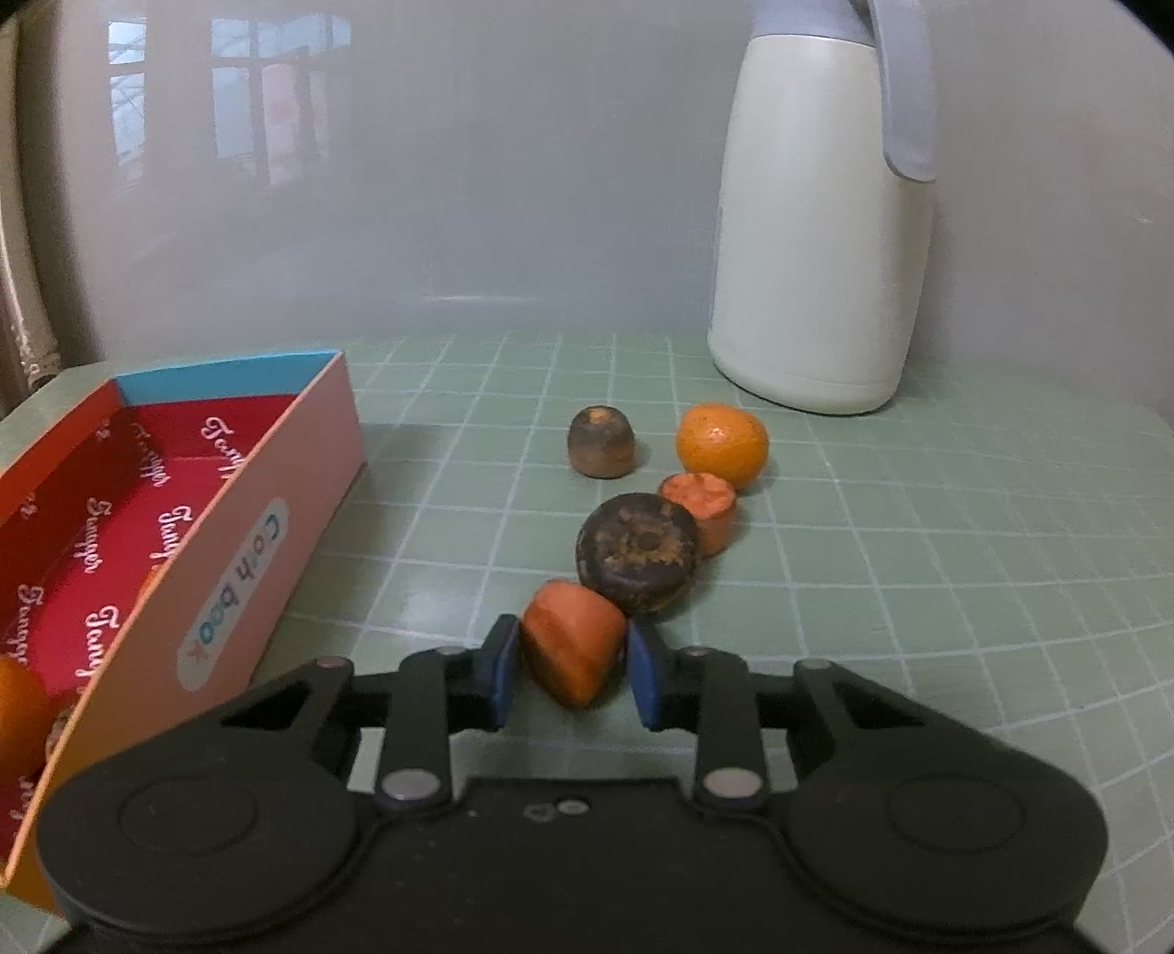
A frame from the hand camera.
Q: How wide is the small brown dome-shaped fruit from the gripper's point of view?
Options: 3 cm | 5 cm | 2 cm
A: 3 cm
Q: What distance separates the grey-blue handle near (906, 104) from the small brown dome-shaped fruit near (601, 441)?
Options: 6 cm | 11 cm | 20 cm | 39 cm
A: 20 cm
